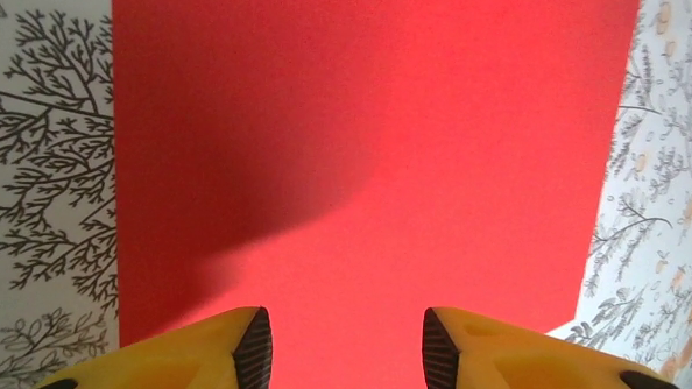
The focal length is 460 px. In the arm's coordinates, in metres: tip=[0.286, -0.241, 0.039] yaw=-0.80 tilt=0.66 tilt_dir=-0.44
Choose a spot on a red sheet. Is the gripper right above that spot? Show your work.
Red sheet: pixel (372, 72)
Going straight down, the gripper lands at: (287, 280)
Error right in the image ≈ 0.025 m
Error up in the image ≈ 0.051 m
Image right, in the arm's axes = (cos(yaw), sin(yaw)) = (cos(-0.80), sin(-0.80)) = (0.697, -0.717)
Image up, in the arm's axes = (-sin(yaw), cos(yaw)) = (0.717, 0.697)
Move = error right * image right + error up * image up = 0.025 * (0.697, -0.717) + 0.051 * (0.717, 0.697) = (0.054, 0.018) m
Target = tip + move = (0.286, -0.241) + (0.054, 0.018) = (0.340, -0.223) m
Length of the move = sqrt(0.054^2 + 0.018^2) = 0.057 m
Lined up (within 0.02 m)? 0.057 >= 0.02, so no
